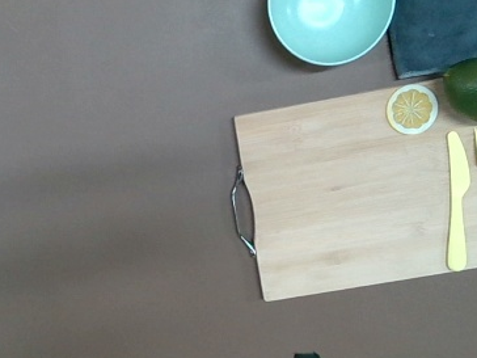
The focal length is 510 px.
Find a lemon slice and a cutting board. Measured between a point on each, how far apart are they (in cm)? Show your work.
Lemon slice: at (410, 106), depth ≈ 58.6 cm
Cutting board: at (350, 194), depth ≈ 61.0 cm
Difference across the image ≈ 12.0 cm
Depth difference = 61.0 - 58.6 = 2.4 cm
Total distance = √(difference across the image² + depth difference²) = √(12.0² + 2.4²) = 12.2 cm
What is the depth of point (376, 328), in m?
0.649
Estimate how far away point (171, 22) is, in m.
0.587
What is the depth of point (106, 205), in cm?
63.1
